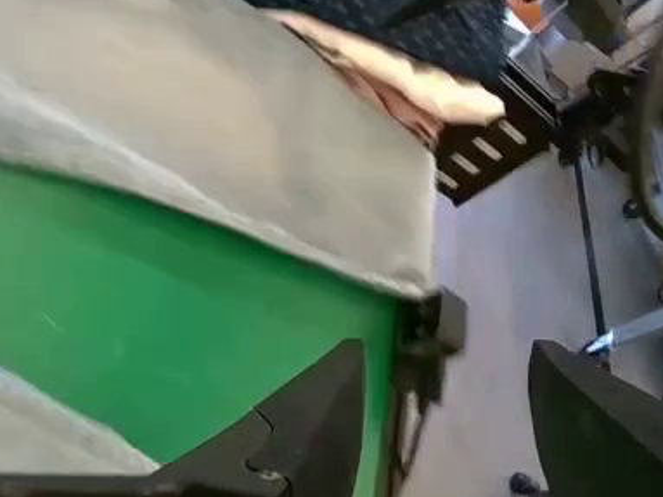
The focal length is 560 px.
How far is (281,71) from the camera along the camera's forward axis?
1.562 feet

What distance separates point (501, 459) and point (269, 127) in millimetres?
1510

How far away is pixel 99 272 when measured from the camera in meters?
0.323

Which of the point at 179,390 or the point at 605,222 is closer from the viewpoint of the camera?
the point at 179,390

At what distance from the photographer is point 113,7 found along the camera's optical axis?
40.5 centimetres

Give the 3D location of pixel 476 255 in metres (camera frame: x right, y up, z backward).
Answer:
(0.543, -0.026, -2.050)

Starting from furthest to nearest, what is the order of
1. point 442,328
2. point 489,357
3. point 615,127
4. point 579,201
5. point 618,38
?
point 579,201
point 489,357
point 615,127
point 442,328
point 618,38

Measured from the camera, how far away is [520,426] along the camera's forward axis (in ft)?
5.759

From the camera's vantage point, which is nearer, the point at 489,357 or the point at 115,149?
the point at 115,149

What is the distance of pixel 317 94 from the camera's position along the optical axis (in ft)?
1.623

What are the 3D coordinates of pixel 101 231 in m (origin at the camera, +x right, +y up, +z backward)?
(-0.131, 0.010, -0.334)

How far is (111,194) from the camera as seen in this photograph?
34.7 centimetres

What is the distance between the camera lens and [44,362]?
28.7 cm

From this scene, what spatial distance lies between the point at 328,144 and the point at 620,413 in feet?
1.391

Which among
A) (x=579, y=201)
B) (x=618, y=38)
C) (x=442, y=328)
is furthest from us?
(x=579, y=201)

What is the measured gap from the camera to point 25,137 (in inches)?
12.60

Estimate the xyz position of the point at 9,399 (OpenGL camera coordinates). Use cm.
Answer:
(-15.0, -7.1, -27.2)

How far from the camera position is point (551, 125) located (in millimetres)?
753

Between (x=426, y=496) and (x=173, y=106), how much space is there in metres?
1.317

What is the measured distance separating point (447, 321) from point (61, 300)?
0.247m

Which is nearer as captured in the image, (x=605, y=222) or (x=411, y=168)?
(x=411, y=168)

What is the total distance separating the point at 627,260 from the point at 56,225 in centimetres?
299.3

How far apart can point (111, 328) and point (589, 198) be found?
2976 mm
